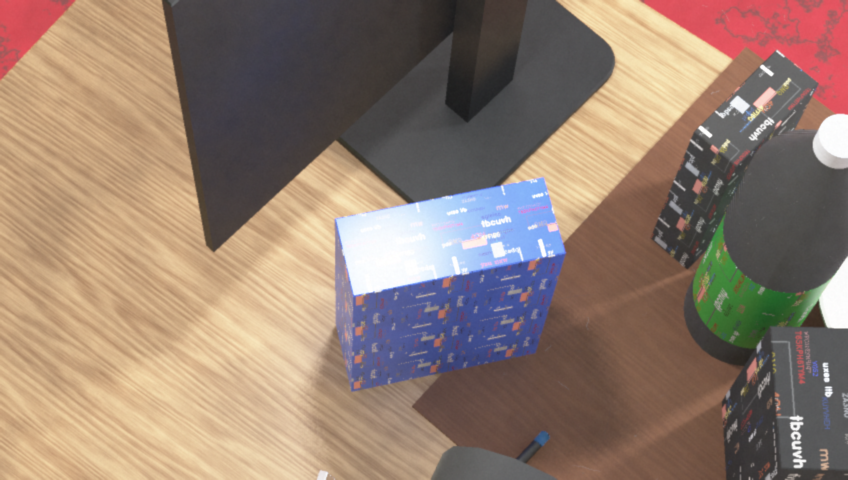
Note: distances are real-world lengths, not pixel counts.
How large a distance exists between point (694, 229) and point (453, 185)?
198 mm

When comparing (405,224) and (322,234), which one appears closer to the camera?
(405,224)

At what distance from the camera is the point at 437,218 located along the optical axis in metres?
1.185

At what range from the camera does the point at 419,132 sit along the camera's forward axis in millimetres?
1426

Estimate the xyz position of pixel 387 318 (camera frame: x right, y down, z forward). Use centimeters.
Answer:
(-2.5, 5.4, 121.5)

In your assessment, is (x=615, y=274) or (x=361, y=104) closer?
(x=361, y=104)

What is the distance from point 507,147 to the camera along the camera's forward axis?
1425 millimetres

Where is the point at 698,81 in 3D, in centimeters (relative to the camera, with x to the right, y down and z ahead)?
(22.7, -13.1, 146.7)

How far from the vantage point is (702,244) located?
1.362 metres

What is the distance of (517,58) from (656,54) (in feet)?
0.388

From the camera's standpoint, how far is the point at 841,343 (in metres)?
1.199

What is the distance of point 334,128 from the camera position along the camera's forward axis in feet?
4.183

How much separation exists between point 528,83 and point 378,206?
163 mm

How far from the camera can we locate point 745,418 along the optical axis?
1.271 metres

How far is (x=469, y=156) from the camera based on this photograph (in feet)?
4.659

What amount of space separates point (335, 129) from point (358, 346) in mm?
158

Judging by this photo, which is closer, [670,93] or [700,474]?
[700,474]
